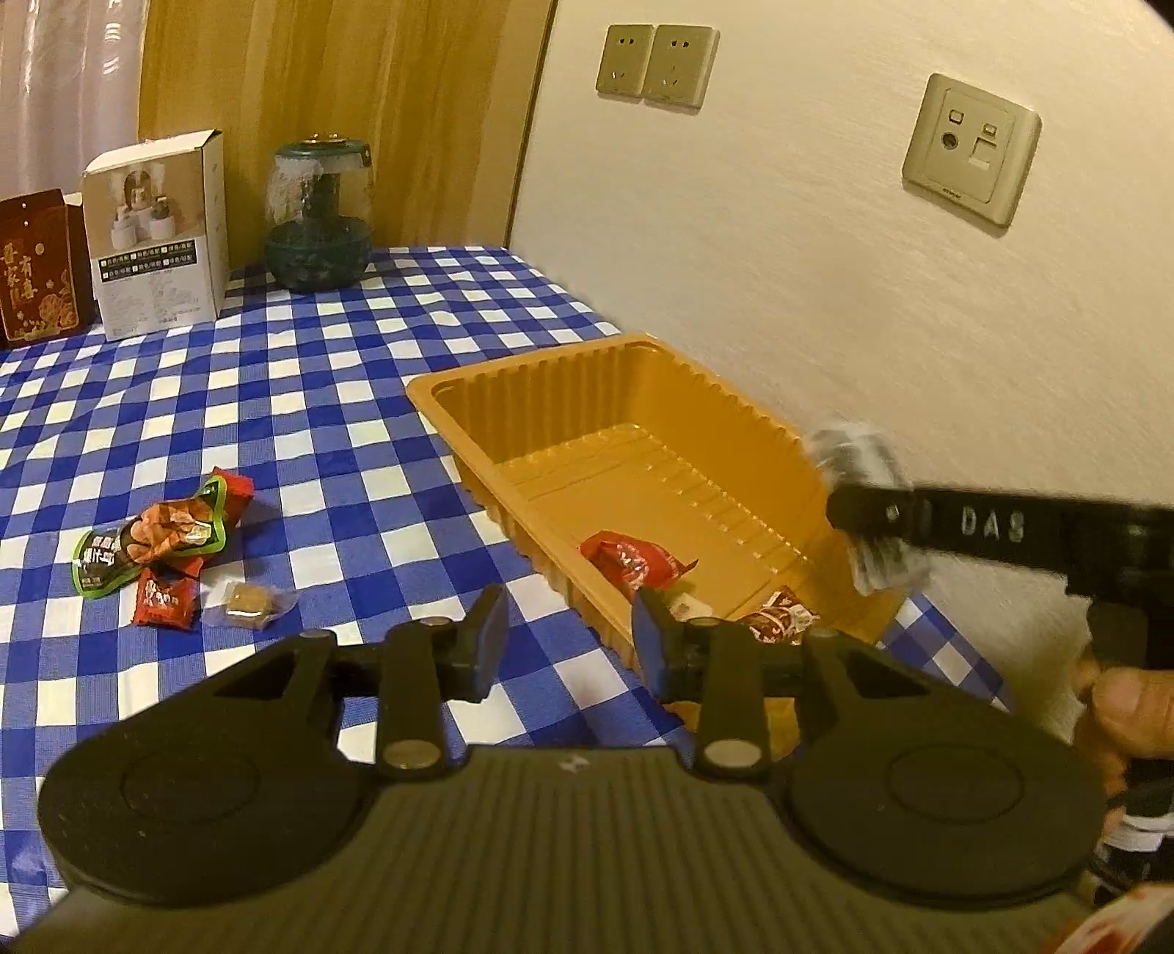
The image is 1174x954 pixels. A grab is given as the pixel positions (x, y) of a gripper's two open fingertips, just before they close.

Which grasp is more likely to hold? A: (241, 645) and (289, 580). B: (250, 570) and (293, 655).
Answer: A

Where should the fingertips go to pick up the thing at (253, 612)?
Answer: [[230, 652], [285, 567]]

